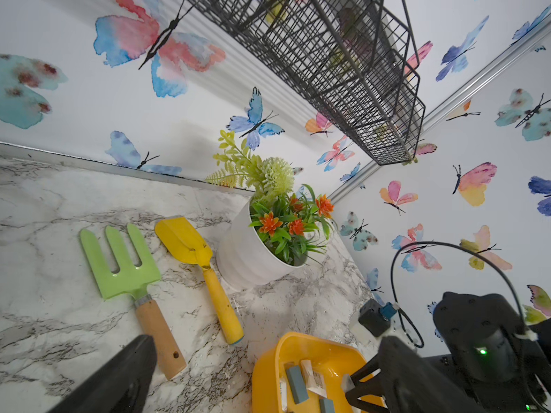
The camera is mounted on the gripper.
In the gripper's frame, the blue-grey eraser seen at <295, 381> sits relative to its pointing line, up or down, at 299 millimeters down.
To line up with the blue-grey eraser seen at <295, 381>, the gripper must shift right.
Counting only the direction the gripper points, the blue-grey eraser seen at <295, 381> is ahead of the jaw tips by 153 millimeters.
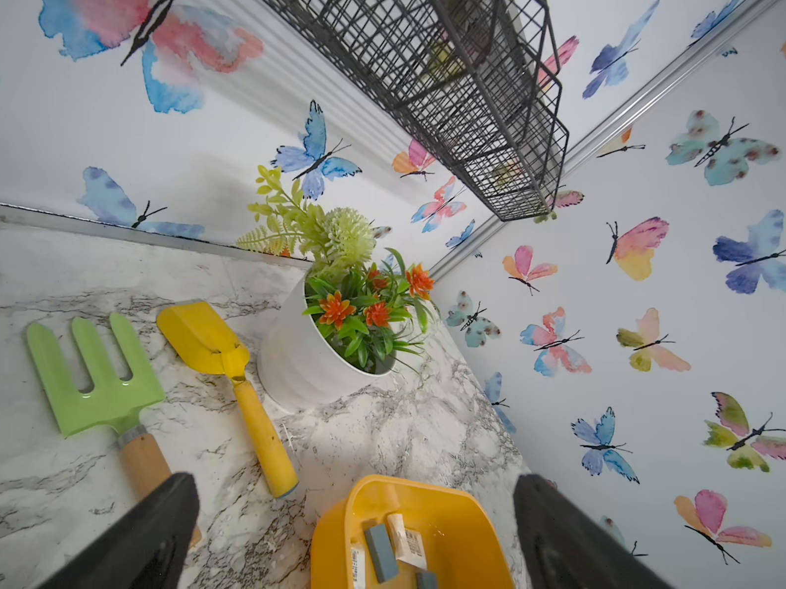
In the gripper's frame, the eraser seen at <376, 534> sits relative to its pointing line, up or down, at 274 millimeters down.
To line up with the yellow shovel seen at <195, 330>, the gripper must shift left.
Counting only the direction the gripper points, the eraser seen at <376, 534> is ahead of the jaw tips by 143 millimeters.
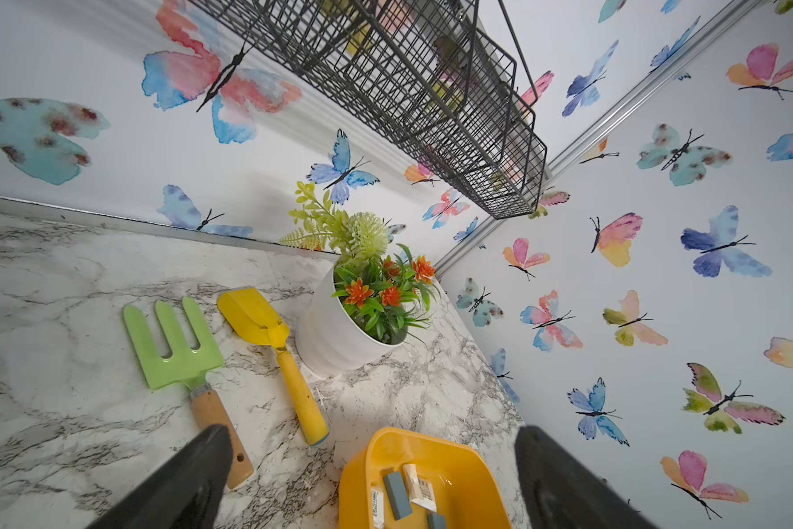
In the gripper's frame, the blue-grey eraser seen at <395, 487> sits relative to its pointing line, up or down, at 308 millimeters down.
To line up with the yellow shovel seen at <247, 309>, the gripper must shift left.
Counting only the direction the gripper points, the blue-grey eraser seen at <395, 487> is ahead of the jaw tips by 154 millimeters.
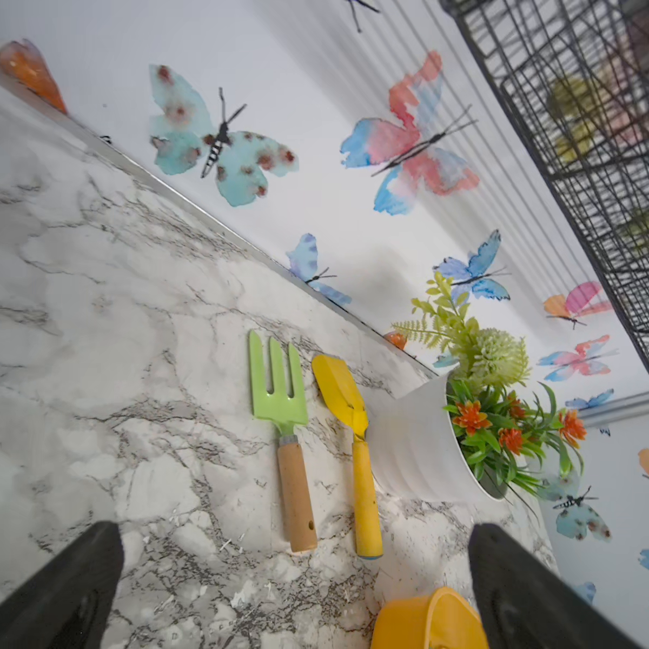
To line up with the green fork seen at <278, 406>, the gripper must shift left.
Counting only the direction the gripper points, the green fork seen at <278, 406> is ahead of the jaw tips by 224 millimeters.
